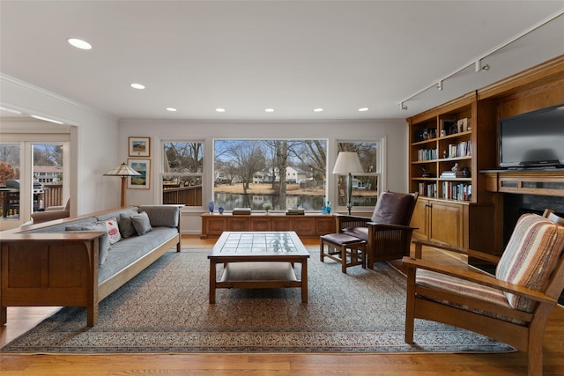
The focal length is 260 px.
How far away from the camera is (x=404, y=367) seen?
5.24 ft

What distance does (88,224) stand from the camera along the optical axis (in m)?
2.66

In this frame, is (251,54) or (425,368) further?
(251,54)

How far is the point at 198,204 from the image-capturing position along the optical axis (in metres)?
5.43

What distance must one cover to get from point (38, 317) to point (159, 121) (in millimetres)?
3902

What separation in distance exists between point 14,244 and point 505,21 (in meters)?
3.96

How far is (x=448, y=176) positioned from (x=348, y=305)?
3046 millimetres

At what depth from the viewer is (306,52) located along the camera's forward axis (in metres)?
2.37

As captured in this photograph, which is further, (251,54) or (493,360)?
(251,54)

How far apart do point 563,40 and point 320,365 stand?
3.15m

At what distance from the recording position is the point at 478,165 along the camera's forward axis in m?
3.57

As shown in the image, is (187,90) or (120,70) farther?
(187,90)

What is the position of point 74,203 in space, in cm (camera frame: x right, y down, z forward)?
(-327, 25, 411)

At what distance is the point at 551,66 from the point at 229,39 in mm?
3139

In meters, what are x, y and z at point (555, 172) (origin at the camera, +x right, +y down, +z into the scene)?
(2.82, -0.16, 2.69)

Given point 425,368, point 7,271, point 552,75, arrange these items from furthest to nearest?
point 552,75
point 7,271
point 425,368

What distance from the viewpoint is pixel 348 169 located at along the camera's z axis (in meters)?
4.24

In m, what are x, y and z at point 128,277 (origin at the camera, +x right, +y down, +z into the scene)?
(-1.49, 0.87, 2.53)

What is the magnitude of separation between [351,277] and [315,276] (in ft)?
1.31

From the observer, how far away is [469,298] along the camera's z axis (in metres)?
1.63

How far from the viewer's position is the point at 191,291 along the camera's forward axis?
2.60 metres

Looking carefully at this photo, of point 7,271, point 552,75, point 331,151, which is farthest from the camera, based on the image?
point 331,151

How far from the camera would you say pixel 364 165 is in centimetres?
547
